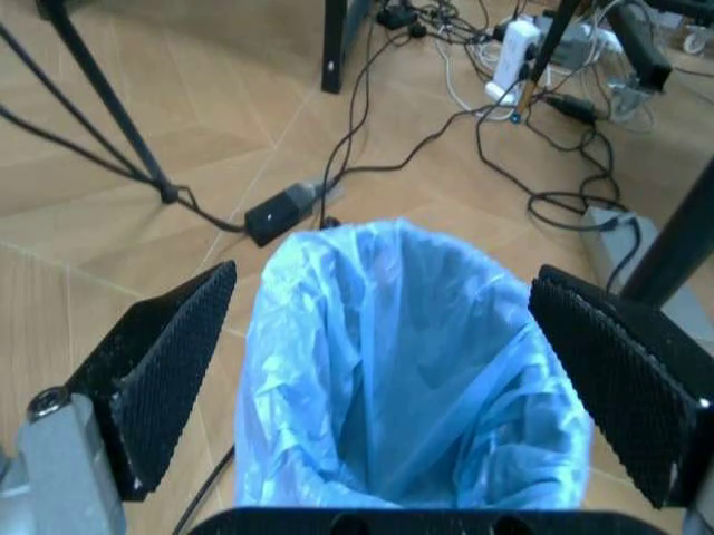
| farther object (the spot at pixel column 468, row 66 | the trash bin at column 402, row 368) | the spot at pixel column 468, row 66 |
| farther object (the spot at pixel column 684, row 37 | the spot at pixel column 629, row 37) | the spot at pixel column 684, row 37 |
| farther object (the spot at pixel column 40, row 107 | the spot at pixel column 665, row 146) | the spot at pixel column 665, row 146 |
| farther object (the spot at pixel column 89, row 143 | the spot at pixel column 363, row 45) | the spot at pixel column 363, row 45 |
